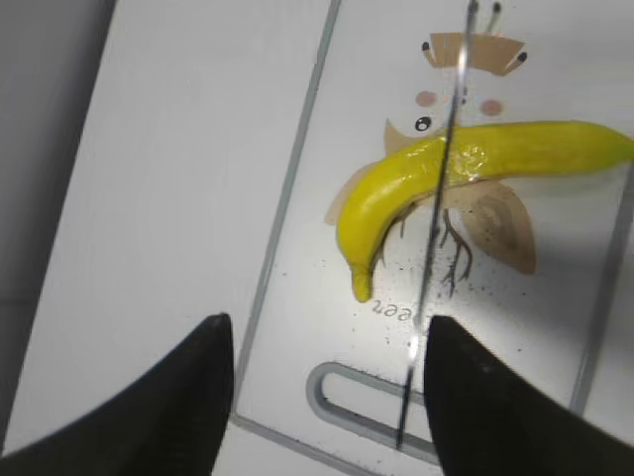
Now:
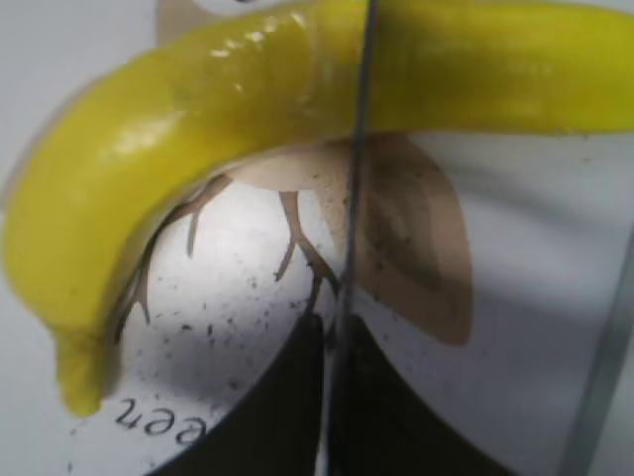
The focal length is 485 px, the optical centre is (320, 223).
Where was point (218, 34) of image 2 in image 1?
[414, 146]
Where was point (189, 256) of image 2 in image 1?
[401, 238]
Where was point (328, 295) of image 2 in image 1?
[464, 253]
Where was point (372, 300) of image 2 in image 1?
[485, 255]
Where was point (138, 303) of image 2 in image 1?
[380, 259]
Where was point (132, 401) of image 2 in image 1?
[379, 301]
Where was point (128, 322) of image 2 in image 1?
[376, 267]
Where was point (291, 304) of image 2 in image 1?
[447, 258]
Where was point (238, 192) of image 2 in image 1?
[421, 210]
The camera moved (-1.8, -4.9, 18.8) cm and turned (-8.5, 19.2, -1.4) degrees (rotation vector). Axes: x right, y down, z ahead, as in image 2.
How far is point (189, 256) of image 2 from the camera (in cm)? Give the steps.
Match in image 1: (401, 238)
Lens distortion: small
Corrected for the turn = (401, 238) rotated by (8.5, -19.2, 1.4) degrees = (237, 165)
Parallax in y = 165 − 256 = -91 px
Pixels from centre = 165 − 223 = -58 px
Depth = (focal length × move down − pixels from centre × move ahead) ÷ parallax = (485 × (-4.9) − (-58) × 18.8) ÷ (-91) = (-2376.5 − (-1090.4)) ÷ (-91) = -1286.1 ÷ (-91) = 14.1 cm
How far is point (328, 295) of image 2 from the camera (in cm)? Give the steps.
Match in image 1: (464, 253)
Lens distortion: small
Corrected for the turn = (464, 253) rotated by (8.5, -19.2, 1.4) degrees = (297, 182)
Parallax in y = 182 − 295 = -113 px
Pixels from centre = 182 − 223 = -41 px
Depth = (focal length × move down − pixels from centre × move ahead) ÷ parallax = (485 × (-4.9) − (-41) × 18.8) ÷ (-113) = (-2376.5 − (-770.8)) ÷ (-113) = -1605.7 ÷ (-113) = 14.2 cm
